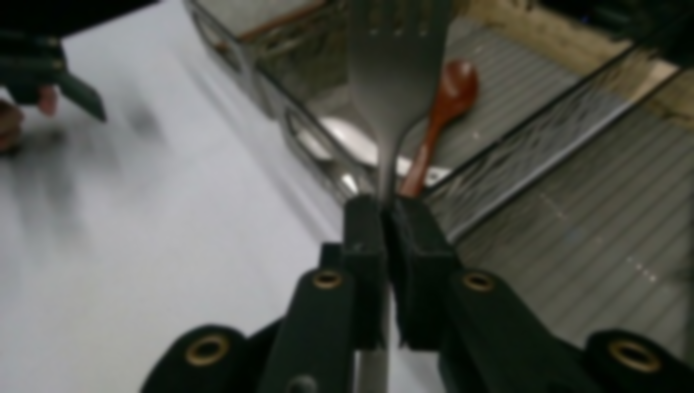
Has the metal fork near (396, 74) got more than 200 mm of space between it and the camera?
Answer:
no
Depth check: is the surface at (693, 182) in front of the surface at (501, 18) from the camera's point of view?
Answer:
yes
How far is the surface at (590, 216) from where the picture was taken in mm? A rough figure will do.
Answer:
around 229 mm
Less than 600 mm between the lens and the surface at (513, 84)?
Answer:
yes
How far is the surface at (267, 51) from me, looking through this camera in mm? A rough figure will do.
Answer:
around 262 mm
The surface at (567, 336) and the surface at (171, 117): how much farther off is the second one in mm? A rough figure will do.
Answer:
around 146 mm
